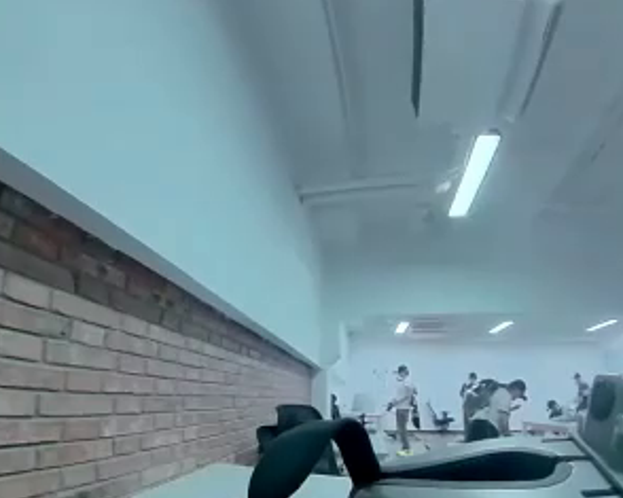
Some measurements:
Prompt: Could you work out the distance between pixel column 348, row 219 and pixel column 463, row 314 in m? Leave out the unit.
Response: 1.82

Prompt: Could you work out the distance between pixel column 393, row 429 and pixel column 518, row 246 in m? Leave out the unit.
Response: 2.89

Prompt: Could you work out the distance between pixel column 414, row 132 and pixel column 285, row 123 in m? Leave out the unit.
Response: 1.02

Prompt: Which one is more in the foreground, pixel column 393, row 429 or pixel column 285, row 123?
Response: pixel column 285, row 123

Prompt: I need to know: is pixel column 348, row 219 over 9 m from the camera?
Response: no

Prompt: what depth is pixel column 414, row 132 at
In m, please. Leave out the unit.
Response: 2.67

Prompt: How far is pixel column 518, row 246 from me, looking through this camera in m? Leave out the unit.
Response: 4.01

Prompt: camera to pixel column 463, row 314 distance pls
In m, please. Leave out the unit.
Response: 3.84

